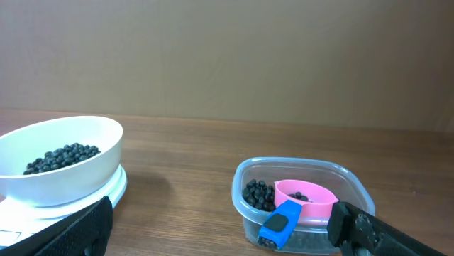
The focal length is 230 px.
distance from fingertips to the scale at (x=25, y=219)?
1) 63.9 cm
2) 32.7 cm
2)
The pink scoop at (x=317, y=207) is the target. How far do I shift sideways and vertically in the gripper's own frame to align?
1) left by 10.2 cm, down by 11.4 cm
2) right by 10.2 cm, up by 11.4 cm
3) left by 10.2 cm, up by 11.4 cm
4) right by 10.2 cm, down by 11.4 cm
4)
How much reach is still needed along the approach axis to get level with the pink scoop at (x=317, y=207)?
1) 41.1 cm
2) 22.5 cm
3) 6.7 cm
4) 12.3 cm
4)
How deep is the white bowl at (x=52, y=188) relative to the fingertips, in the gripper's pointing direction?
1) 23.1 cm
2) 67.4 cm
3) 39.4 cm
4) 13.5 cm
4)
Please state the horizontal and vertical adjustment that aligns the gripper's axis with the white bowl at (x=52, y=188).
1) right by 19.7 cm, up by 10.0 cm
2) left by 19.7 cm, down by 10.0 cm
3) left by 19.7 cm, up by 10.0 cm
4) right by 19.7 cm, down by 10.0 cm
2)
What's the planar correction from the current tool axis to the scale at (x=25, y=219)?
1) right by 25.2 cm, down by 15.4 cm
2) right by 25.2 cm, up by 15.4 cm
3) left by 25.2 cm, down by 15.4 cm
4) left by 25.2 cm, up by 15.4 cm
3)
